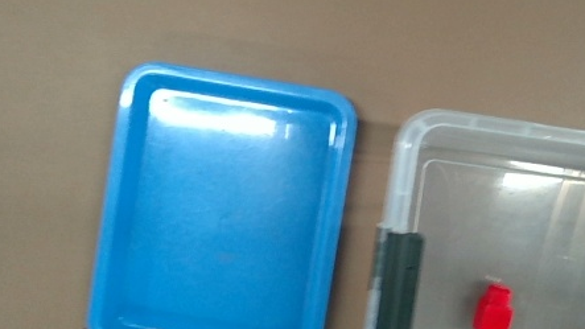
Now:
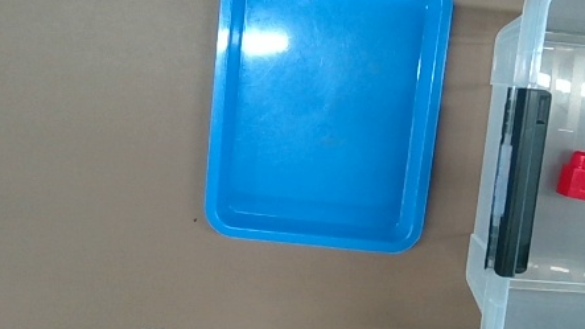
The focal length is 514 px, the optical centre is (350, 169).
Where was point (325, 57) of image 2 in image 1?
[226, 169]
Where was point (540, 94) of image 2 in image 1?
[411, 238]
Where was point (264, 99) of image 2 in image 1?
[162, 209]
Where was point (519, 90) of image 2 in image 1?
[388, 233]
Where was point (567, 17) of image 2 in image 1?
[466, 145]
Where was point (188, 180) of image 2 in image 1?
[78, 288]
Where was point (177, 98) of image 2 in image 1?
[74, 202]
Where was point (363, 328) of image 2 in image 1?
out of view
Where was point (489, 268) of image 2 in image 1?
out of view
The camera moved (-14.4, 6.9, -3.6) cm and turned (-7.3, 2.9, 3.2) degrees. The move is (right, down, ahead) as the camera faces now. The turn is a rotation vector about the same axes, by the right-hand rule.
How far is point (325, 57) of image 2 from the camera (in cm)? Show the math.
In image 1: (226, 169)
Lens distortion: small
Corrected for the turn = (226, 169) rotated by (7.3, -2.9, -3.2) degrees = (195, 111)
Parallax in x = 195 − 325 = -130 px
Pixels from centre = 195 − 350 = -155 px
Depth = (focal length × move right − pixels from centre × move ahead) ÷ parallax = (514 × (-14.4) − (-155) × (-3.6)) ÷ (-130) = (-7401.6 − 558) ÷ (-130) = -7959.6 ÷ (-130) = 61.2 cm
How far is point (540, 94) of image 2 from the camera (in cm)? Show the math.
In image 1: (411, 238)
Lens distortion: small
Corrected for the turn = (411, 238) rotated by (7.3, -2.9, -3.2) degrees = (386, 169)
Parallax in x = 386 − 540 = -154 px
Pixels from centre = 386 − 350 = 36 px
Depth = (focal length × move right − pixels from centre × move ahead) ÷ parallax = (514 × (-14.4) − 36 × (-3.6)) ÷ (-154) = (-7401.6 − (-129.6)) ÷ (-154) = -7272 ÷ (-154) = 47.2 cm
